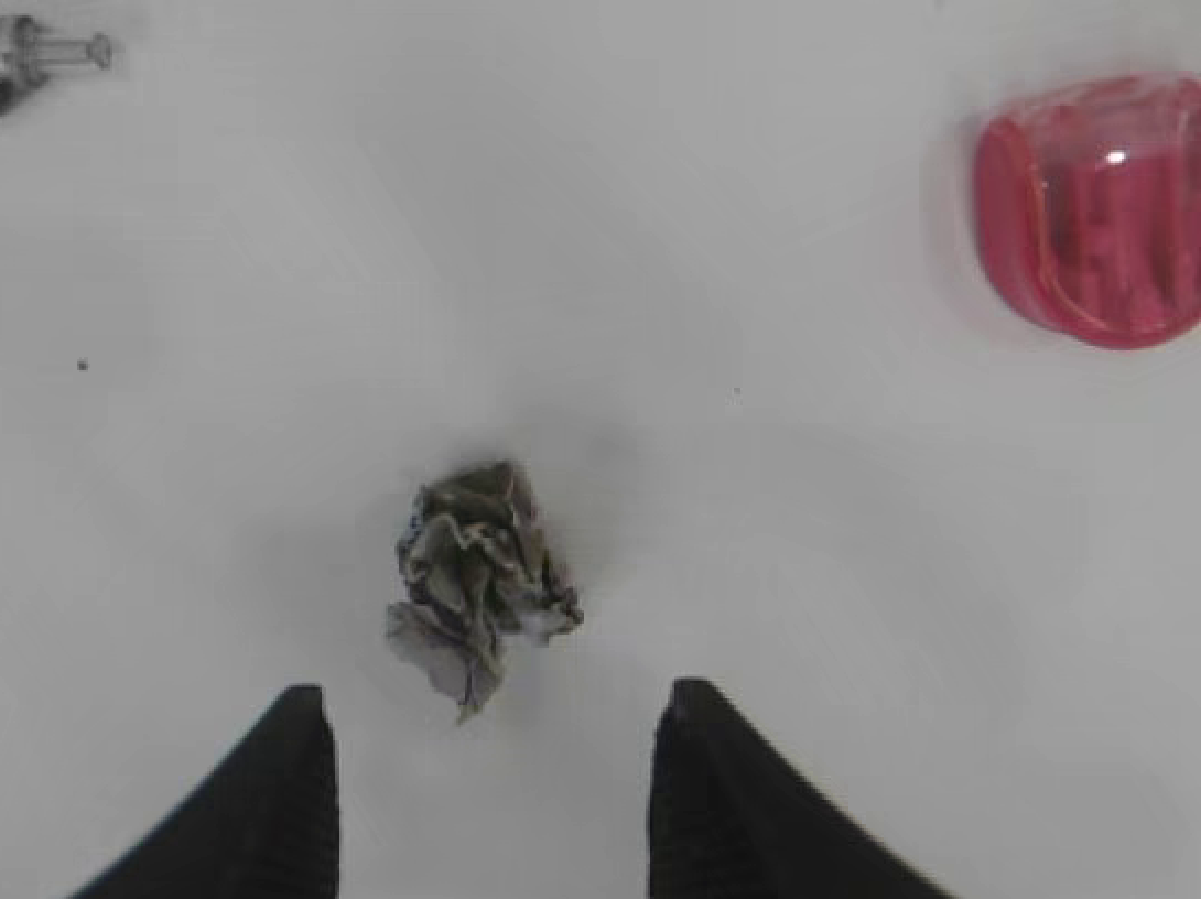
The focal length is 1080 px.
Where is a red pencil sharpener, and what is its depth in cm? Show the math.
Location: (1091, 166)
Opposite edges: (1087, 84), (1087, 340)
Span in pixels = 340 - 84 = 256 px
Physical span: about 3.9 cm
Depth = focal length * physical span / span in pixels = 1080 * 3.9 / 256 = 16.5 cm
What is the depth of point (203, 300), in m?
0.19
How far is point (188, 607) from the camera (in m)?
0.20
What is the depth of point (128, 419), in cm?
19.4
